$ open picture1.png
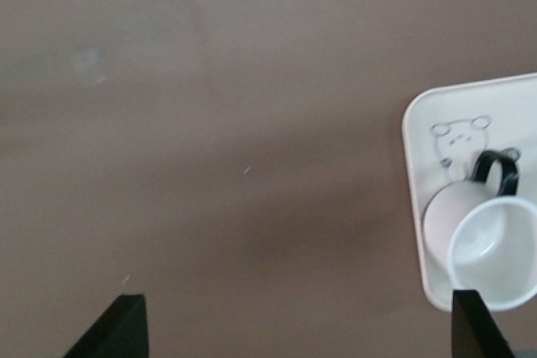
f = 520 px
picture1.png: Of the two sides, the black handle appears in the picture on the right.
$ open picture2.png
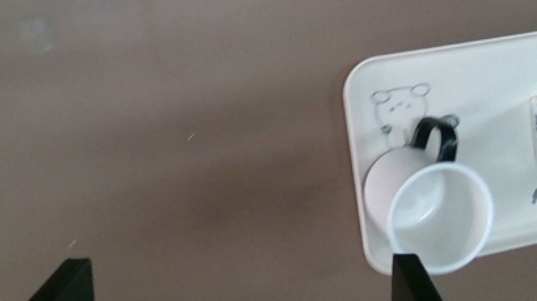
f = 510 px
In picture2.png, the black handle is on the right.
